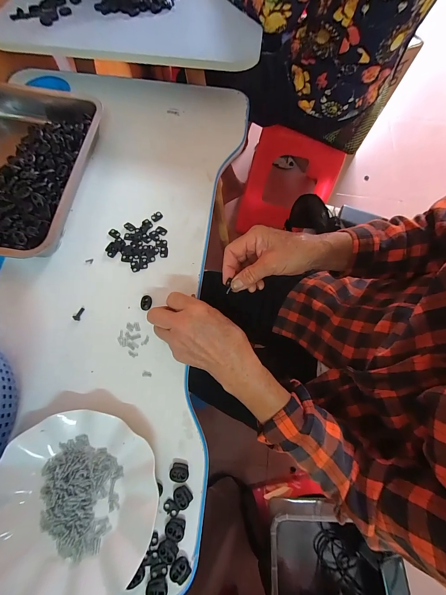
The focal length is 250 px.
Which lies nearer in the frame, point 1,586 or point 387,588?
point 1,586

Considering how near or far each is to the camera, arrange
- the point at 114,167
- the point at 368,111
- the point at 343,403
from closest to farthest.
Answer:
the point at 343,403, the point at 114,167, the point at 368,111

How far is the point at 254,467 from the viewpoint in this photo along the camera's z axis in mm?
837

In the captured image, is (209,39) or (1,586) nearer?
(1,586)

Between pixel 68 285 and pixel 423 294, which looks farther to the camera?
pixel 68 285

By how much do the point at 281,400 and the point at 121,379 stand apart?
0.665 ft

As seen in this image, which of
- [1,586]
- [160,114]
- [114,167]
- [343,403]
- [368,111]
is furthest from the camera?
[368,111]

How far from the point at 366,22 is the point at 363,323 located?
58.5 cm

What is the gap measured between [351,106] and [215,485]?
1183 mm

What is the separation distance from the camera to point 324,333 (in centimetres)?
39.4

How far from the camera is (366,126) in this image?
0.712m

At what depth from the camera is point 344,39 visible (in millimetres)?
501

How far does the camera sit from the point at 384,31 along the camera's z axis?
0.493 metres

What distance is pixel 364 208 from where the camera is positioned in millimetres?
1361

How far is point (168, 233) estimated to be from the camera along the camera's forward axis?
39.8 centimetres

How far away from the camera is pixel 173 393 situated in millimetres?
320

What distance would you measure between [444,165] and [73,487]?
2407 mm

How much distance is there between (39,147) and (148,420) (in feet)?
1.498

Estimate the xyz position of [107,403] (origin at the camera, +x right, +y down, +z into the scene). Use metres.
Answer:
(-0.146, 0.134, 0.314)

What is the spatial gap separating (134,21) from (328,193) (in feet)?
2.213

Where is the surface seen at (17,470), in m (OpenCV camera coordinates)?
(-0.233, 0.197, 0.283)

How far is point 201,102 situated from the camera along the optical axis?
0.497 m

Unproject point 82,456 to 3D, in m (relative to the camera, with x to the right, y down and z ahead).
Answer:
(-0.161, 0.183, 0.287)
